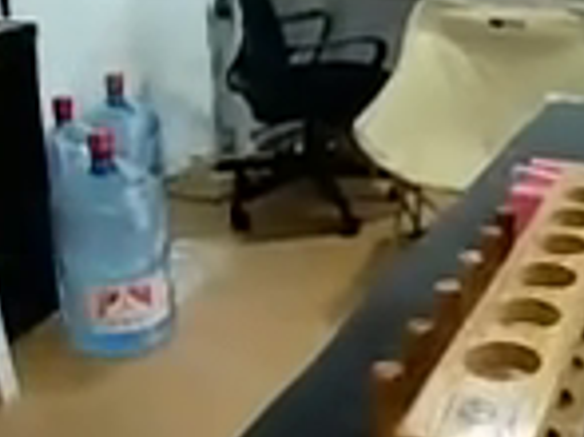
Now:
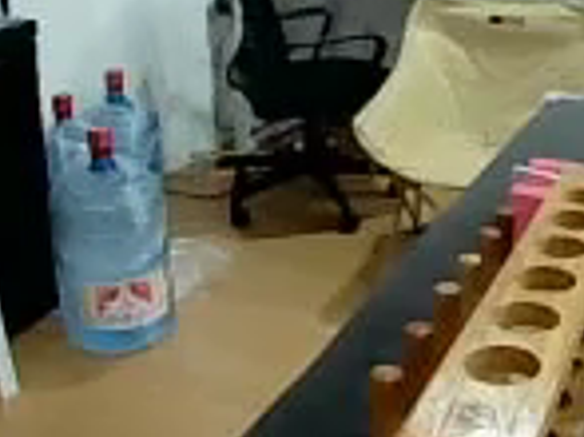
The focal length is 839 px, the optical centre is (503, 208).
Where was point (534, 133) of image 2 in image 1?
[534, 134]
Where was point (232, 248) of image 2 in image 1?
[233, 251]
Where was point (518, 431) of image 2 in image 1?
[518, 426]
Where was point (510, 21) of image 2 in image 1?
[510, 24]
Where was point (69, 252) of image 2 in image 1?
[70, 255]
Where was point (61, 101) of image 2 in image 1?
[62, 103]
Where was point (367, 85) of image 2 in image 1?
[367, 88]
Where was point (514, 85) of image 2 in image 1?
[514, 87]
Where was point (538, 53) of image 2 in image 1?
[538, 56]
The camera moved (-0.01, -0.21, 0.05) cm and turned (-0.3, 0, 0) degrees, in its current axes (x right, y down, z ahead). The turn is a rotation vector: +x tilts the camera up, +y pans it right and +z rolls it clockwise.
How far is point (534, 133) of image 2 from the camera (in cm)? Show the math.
In image 1: (534, 134)
Lens distortion: small
Corrected for the turn = (534, 134) rotated by (0.3, 0, 0) degrees = (534, 130)
Parallax in y = 130 - 133 = -3 px, too small to triangulate
Estimated depth ~ 80.8 cm
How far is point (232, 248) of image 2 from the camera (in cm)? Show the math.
In image 1: (233, 251)
Lens distortion: too large to triangulate
Estimated depth ~ 225.2 cm
